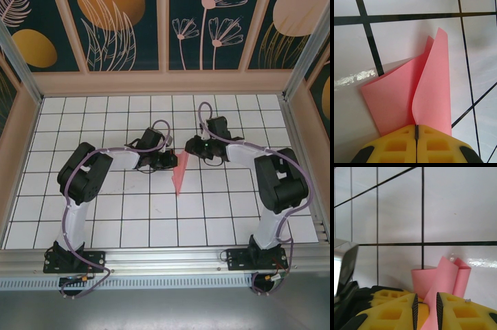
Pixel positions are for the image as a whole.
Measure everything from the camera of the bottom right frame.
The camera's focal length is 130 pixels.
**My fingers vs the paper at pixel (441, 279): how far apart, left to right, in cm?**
1.6 centimeters to the right.

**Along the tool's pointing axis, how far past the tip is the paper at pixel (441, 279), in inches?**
About 1.9 inches.

